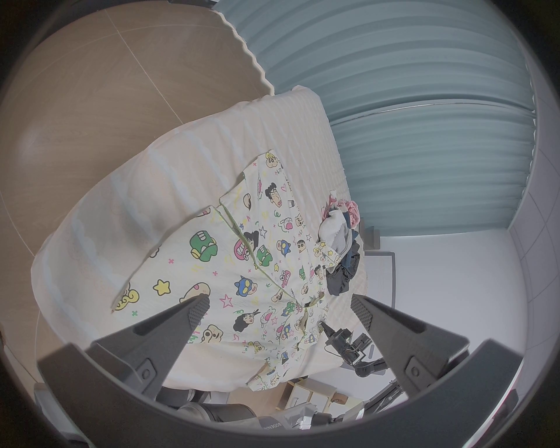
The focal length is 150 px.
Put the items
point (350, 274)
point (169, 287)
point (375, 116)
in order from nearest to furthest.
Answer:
point (169, 287) → point (350, 274) → point (375, 116)

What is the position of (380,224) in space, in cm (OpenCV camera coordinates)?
(141.5, 0.7, 190.8)

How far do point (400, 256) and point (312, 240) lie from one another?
186.9cm

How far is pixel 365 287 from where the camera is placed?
4.918ft

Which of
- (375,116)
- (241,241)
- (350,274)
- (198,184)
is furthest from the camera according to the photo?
(375,116)

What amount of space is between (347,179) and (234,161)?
5.241 ft

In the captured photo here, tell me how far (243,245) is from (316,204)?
1.351 ft

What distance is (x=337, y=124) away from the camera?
3.819 ft

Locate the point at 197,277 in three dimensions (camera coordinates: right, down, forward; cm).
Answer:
(-12.0, 7.7, 19.7)

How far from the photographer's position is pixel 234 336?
0.235m

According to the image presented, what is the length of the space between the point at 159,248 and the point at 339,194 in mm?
1018

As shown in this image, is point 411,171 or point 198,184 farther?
point 411,171

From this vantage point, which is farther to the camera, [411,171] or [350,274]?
[411,171]

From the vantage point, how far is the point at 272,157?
0.392 m

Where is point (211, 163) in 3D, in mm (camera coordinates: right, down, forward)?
(-121, -108, 244)

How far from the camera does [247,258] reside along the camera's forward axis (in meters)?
0.294

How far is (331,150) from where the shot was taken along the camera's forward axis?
915 millimetres

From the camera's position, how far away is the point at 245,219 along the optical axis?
0.916 feet

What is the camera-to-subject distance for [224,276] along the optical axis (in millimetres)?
237

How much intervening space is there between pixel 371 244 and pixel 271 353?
2.115 m

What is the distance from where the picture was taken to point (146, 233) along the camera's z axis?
6.09 inches

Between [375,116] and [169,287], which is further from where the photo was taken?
[375,116]

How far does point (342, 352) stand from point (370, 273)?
1596 mm
